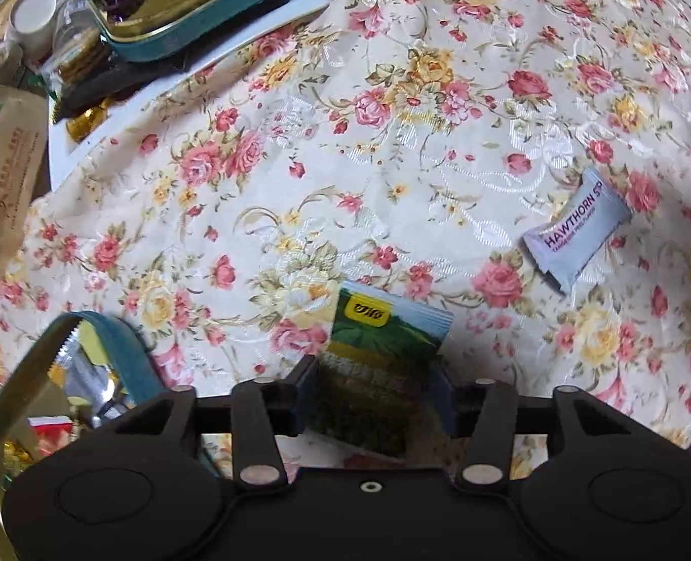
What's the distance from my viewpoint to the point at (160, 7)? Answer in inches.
About 5.9 in.
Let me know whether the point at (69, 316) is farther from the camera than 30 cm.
No.
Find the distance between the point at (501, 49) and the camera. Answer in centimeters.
About 17.9 cm.
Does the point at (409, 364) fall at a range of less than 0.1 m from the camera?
No.
